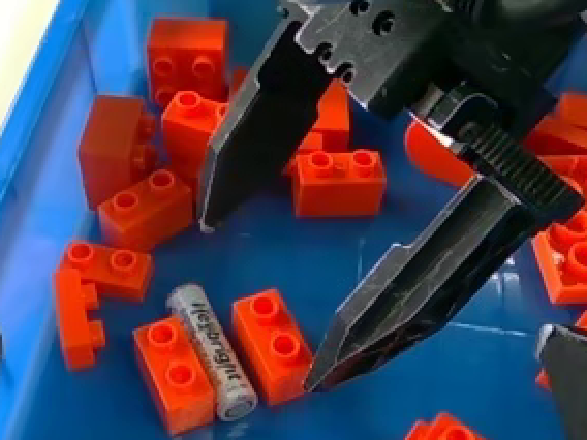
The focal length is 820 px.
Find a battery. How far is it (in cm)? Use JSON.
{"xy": [234, 393], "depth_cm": 24.2}
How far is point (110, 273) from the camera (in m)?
0.271
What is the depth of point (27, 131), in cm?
24.3
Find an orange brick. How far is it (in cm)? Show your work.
Position in the image: (275, 350)
Endpoints: (252, 296), (296, 397)
Span in pixels = sqrt((296 - 252)^2 + (397 - 296)^2) = 110 px
Real span ≈ 3.3 cm
Depth = focal length * real span / span in pixels = 820 * 3.3 / 110 = 24.6 cm
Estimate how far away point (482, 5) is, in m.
0.133
